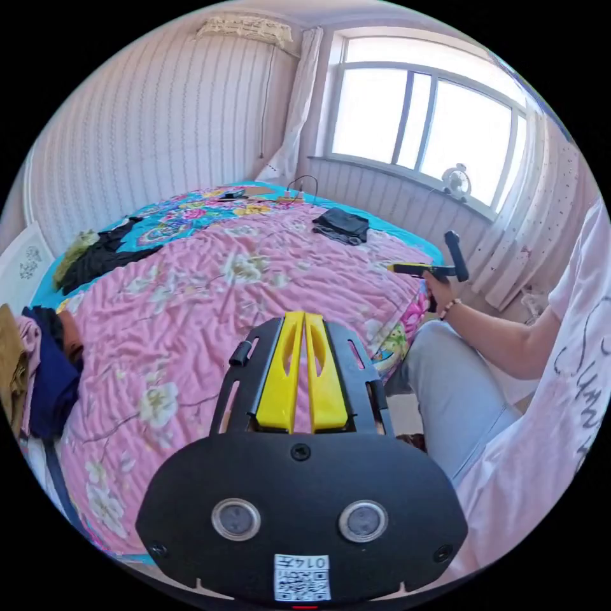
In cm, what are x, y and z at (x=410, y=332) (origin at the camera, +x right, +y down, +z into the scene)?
(27.8, 5.6, 43.1)

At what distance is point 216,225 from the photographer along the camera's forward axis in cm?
68.6

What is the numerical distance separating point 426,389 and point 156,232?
3.873ft

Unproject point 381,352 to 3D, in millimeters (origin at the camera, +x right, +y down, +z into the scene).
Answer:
(163, 89, 367)

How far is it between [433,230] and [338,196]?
3.153 feet

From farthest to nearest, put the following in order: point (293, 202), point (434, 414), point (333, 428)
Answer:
point (293, 202)
point (434, 414)
point (333, 428)

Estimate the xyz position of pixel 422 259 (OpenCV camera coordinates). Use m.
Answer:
(0.506, -0.226, 0.673)

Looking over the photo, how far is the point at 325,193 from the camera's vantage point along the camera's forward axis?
1.639m

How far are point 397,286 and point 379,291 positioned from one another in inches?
3.44

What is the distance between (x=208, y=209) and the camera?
2.821ft

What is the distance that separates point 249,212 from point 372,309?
0.813 meters

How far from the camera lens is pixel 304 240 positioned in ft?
2.089

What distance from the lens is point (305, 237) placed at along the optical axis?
658 mm

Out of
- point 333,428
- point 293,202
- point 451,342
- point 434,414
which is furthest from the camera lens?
point 293,202

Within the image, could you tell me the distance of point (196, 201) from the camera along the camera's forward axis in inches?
38.57

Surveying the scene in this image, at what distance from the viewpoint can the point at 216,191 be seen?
1.186m

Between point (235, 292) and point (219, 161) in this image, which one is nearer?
point (235, 292)

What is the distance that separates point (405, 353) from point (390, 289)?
191 mm

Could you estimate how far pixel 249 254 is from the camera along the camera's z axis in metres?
0.538

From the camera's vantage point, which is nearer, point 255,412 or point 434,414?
point 255,412

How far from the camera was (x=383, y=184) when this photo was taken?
1.246 meters

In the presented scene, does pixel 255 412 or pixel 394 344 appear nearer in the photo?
pixel 255 412

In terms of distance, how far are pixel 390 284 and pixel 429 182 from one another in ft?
4.451
